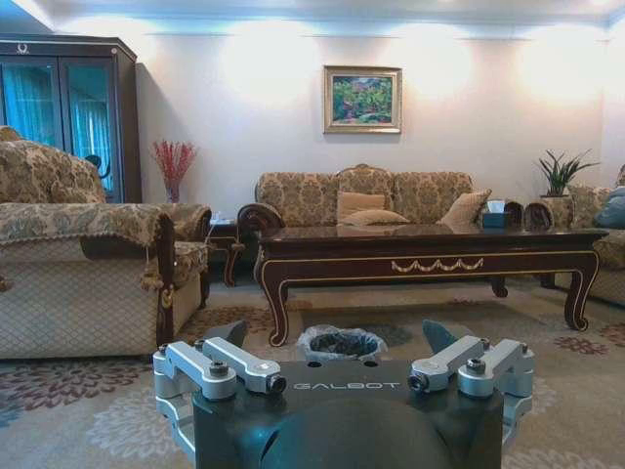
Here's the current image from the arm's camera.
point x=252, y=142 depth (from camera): 3.80 m
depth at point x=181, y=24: 3.65 m
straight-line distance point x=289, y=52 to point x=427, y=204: 2.00 m
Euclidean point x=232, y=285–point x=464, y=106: 2.92 m
